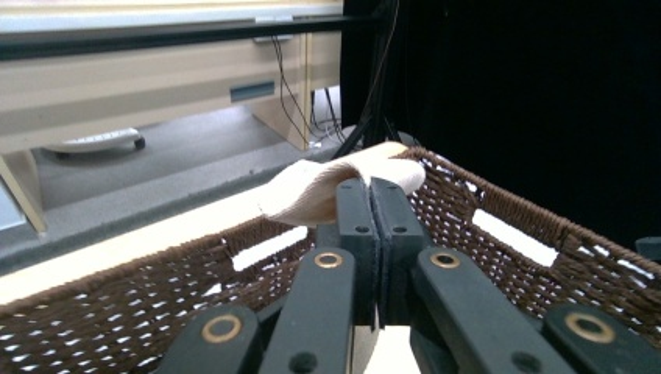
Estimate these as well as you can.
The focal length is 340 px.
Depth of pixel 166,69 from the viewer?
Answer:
125 centimeters.
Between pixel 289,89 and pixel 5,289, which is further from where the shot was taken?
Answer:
Pixel 289,89 is farther.
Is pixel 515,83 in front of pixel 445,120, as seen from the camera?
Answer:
Yes.
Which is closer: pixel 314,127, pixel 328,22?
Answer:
I'd say pixel 328,22.
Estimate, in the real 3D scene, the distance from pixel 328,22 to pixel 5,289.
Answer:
Around 119 centimeters, point to point.
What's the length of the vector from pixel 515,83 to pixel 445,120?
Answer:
roughly 33 centimeters
